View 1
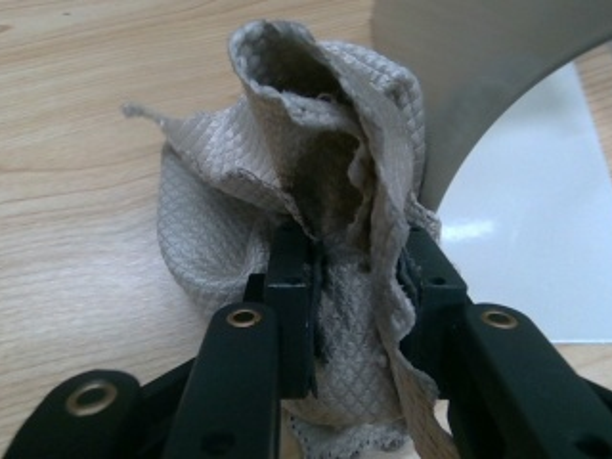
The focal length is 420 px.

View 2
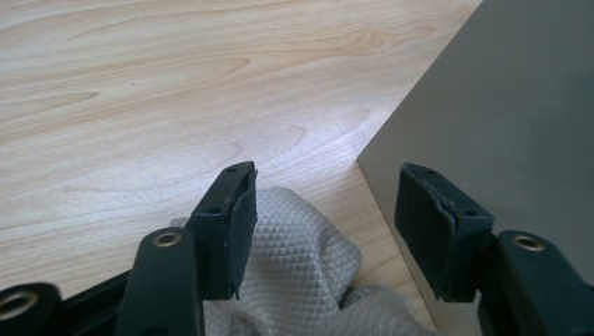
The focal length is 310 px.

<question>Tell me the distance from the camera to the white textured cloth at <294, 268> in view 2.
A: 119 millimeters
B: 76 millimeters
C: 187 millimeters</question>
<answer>A</answer>
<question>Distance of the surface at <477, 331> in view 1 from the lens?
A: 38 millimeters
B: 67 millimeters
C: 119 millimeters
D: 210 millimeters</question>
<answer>B</answer>
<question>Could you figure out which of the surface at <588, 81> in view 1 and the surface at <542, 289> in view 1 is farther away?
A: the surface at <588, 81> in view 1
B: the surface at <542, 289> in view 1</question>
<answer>A</answer>
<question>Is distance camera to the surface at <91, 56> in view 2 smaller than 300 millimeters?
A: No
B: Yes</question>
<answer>B</answer>
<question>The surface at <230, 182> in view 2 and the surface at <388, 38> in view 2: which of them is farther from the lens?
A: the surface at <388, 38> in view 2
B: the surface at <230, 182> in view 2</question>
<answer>A</answer>
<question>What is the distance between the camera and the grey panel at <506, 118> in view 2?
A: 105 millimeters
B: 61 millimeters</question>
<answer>A</answer>
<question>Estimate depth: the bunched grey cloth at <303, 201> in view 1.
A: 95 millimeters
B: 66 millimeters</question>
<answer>A</answer>
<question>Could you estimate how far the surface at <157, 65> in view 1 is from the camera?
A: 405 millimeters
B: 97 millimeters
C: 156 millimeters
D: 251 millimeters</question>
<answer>C</answer>
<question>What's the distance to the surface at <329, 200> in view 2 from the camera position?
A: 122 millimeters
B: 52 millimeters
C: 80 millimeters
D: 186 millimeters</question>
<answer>D</answer>
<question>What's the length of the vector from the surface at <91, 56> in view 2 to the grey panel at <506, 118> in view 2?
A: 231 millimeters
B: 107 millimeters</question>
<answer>A</answer>
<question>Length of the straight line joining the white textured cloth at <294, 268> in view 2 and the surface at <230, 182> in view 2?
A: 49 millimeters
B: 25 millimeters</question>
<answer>A</answer>
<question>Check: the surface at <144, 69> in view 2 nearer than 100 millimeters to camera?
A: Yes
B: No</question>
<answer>B</answer>
